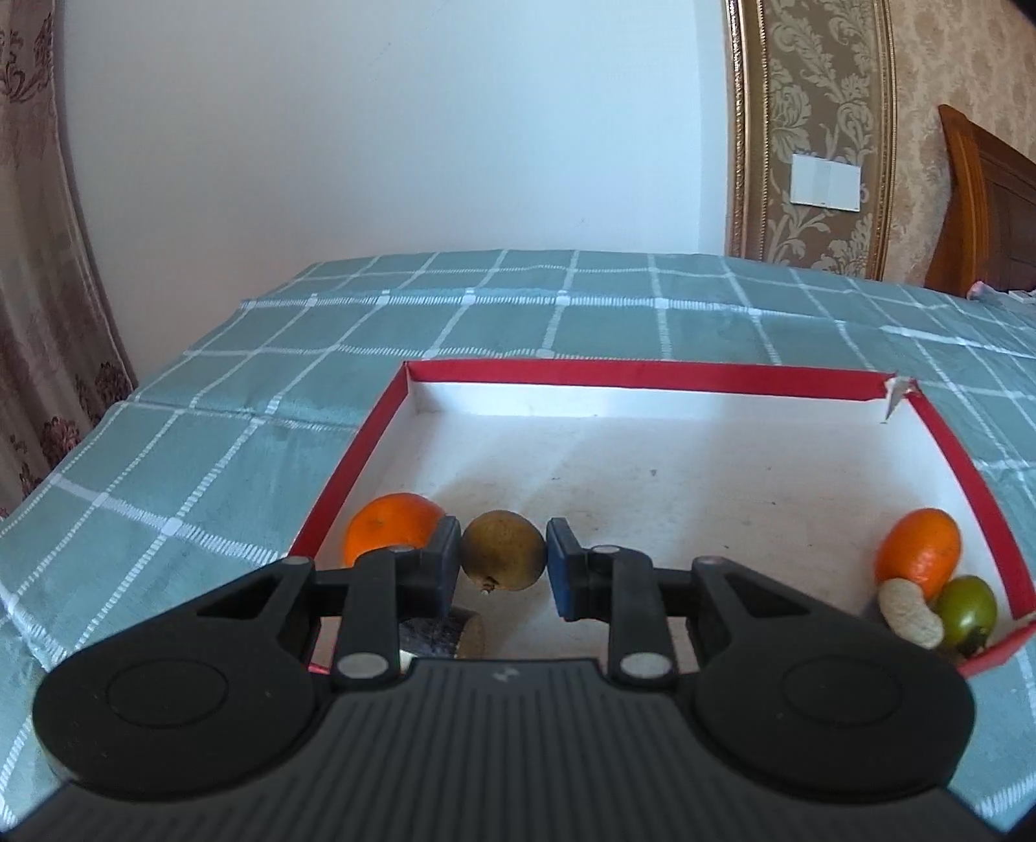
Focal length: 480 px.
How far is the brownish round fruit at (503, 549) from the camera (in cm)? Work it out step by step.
Actual size ≈ 2.3 cm
Endpoints: (501, 509), (505, 589)
Size in pixels = √((505 − 501)² + (589 − 509)²) = 80 px
Depth = focal length × actual size ÷ size in pixels = 480 × 2.3 ÷ 80 = 13.8 cm
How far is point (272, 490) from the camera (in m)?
0.24
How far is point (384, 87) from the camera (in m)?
0.63
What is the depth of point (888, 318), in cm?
38.2
